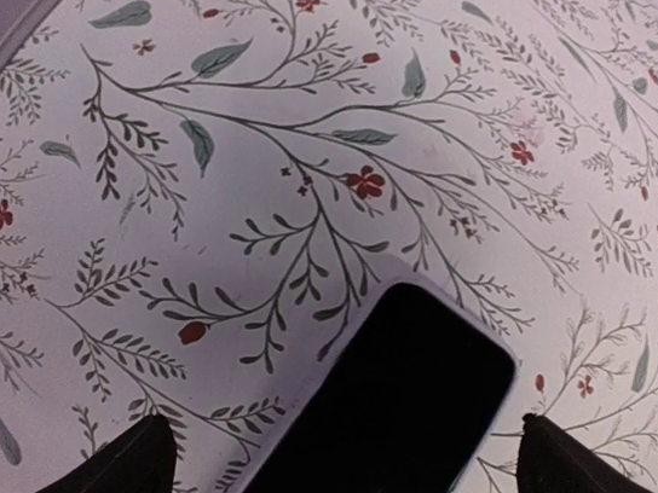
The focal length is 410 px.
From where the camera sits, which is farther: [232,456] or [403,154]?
[403,154]

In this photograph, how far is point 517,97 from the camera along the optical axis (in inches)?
8.07

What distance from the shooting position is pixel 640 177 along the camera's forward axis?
0.709 ft

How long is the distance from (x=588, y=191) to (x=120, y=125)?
244 mm

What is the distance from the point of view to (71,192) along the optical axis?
150 mm

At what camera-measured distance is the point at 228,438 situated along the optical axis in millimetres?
142

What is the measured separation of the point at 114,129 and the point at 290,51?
0.090 metres

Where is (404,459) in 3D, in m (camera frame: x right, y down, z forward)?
(0.028, 0.081, 0.141)

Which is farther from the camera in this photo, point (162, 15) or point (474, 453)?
point (162, 15)

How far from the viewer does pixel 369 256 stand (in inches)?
6.62

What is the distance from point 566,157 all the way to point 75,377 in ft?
0.863

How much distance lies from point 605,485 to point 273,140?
164 mm

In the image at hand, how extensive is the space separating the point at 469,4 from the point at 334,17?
9.4cm

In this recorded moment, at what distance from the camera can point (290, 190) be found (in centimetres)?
16.8

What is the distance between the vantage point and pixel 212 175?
16.3 centimetres

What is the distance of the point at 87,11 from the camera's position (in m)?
0.168

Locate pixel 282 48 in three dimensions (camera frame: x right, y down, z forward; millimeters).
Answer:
(-23, -95, 182)

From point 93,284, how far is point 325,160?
0.109m

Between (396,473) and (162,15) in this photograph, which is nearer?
(396,473)

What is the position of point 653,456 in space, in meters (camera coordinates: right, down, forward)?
(0.197, 0.131, 0.176)

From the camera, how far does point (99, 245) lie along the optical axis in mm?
148
